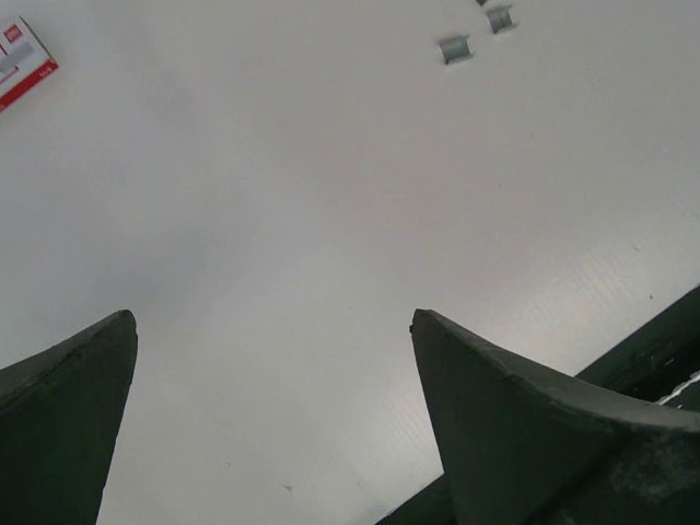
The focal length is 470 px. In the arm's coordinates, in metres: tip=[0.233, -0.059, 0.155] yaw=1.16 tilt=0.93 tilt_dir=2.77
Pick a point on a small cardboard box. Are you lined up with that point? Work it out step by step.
Small cardboard box: at (8, 65)
Spot straight below the gripper: (291, 304)
Offset right in the image ≈ -0.178 m
Offset up in the image ≈ 0.154 m
Image right, in the arm's axes = (cos(yaw), sin(yaw)) = (cos(1.16), sin(1.16)) = (0.399, 0.917)
Image up, in the arm's axes = (-sin(yaw), cos(yaw)) = (-0.917, 0.399)
Move = offset right · image right + offset up · image up = -0.178 · (0.399, 0.917) + 0.154 · (-0.917, 0.399) = (-0.212, -0.102) m
Target = tip + move = (0.233, -0.059) + (-0.212, -0.102) = (0.021, -0.161) m
Length of the move = √((-0.212)² + (-0.102)²) = 0.235 m
Lined up (within 0.02 m)? 0.235 ≥ 0.02, so no
